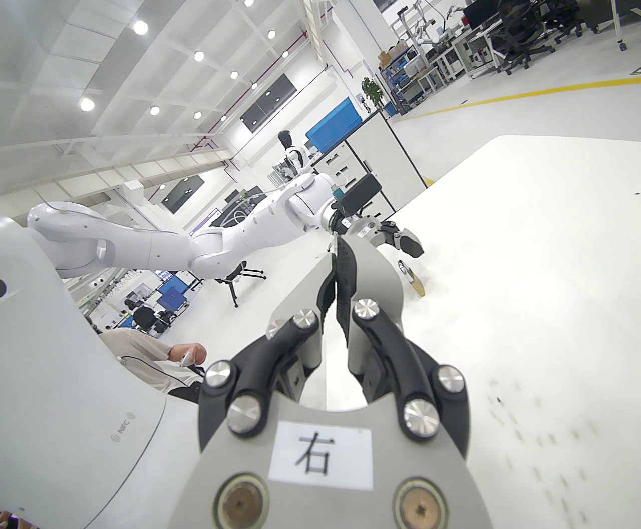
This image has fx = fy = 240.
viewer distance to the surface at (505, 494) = 16.7 centimetres
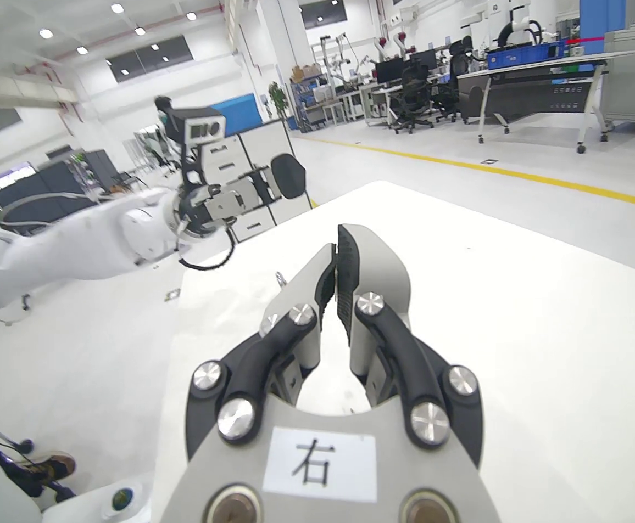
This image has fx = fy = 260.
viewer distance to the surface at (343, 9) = 549.8 centimetres
